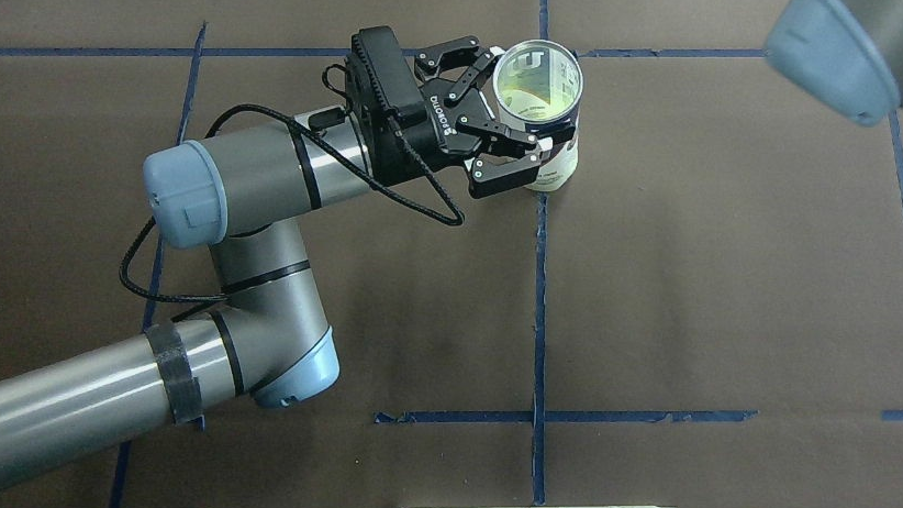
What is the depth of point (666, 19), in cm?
91.4
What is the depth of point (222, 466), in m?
0.736
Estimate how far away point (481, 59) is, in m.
0.674
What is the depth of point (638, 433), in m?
0.750
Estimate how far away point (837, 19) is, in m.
0.372
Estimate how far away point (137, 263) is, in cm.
81.0
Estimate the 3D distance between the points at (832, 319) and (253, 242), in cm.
56.6
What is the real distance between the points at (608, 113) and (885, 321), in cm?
36.4
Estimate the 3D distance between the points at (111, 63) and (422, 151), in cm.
51.0
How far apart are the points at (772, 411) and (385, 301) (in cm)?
40.6
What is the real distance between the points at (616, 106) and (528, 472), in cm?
39.6
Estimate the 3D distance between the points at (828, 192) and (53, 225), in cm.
83.5
